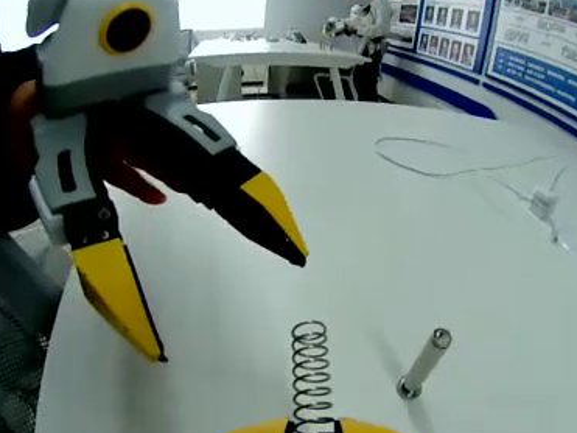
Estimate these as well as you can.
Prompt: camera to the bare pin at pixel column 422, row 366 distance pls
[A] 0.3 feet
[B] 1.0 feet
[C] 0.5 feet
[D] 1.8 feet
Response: [C]

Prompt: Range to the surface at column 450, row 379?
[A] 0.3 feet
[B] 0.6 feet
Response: [B]

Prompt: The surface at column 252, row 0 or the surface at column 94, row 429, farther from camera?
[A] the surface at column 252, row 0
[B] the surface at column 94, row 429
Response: [A]

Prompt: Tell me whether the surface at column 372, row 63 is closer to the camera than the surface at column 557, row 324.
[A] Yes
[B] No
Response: [B]

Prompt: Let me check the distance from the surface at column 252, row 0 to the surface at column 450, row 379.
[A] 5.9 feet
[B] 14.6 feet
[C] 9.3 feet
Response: [B]

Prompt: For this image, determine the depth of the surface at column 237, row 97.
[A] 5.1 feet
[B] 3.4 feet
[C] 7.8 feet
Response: [C]

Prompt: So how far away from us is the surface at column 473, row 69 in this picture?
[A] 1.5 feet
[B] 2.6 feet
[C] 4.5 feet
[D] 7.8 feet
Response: [D]

